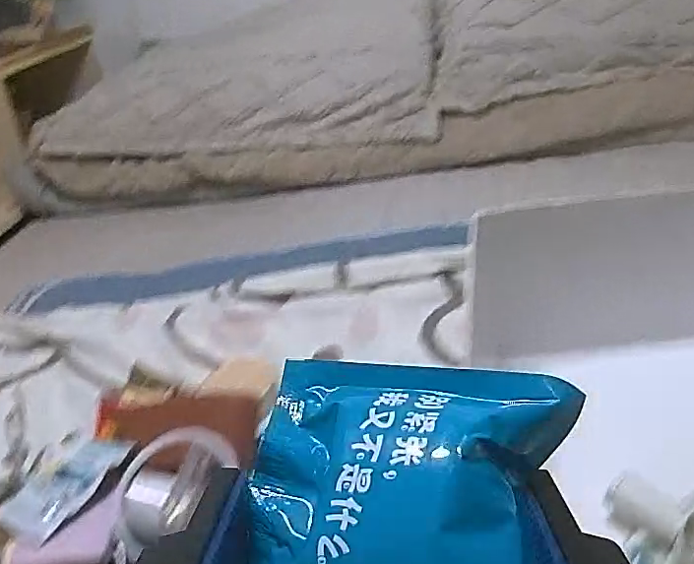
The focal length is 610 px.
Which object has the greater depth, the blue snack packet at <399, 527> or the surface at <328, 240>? The surface at <328, 240>
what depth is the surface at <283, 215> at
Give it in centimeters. 81.2 cm
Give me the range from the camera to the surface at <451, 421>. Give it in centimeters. 10.1 cm
